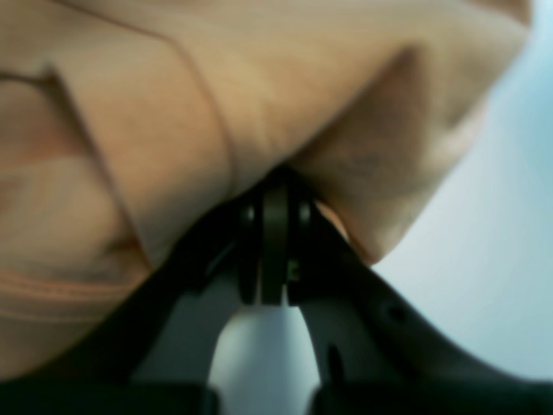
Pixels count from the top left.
- depth to the spot at pixel 328,350: 8.0 cm
- depth to the spot at pixel 329,344: 7.9 cm
- depth to the spot at pixel 202,316: 7.5 cm
- depth to the spot at pixel 156,168: 8.3 cm
- depth to the spot at pixel 4,29: 8.3 cm
- depth to the spot at pixel 322,308: 8.1 cm
- camera depth of the spot at pixel 367,301: 6.5 cm
